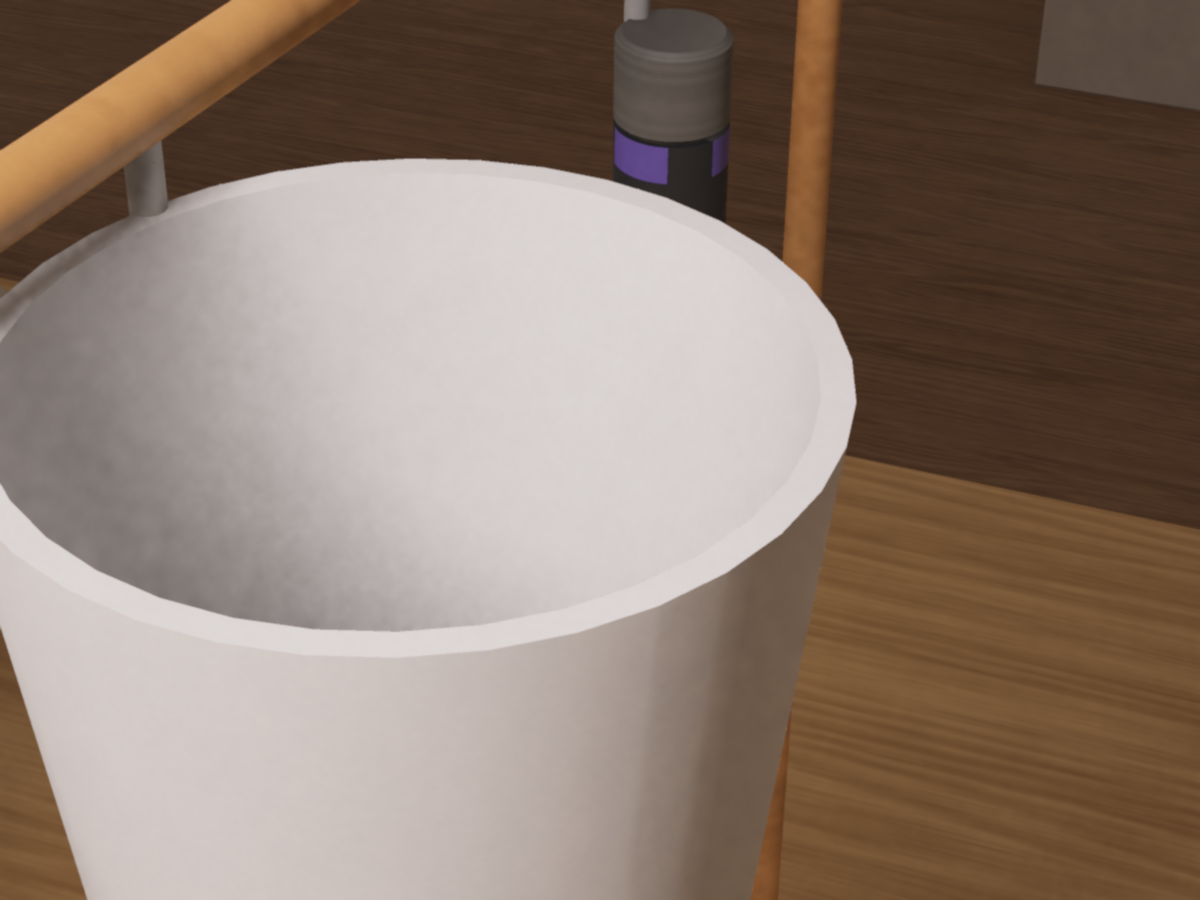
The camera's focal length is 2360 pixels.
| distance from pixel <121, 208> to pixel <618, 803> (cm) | 251.3 |
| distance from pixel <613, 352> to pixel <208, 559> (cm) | 4.7 |
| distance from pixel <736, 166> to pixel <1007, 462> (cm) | 63.5 |
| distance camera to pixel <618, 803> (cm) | 19.2 |
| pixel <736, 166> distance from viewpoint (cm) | 272.3 |
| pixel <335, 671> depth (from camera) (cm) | 17.5 |
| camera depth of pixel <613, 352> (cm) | 23.9 |
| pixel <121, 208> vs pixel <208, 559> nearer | pixel <208, 559> |
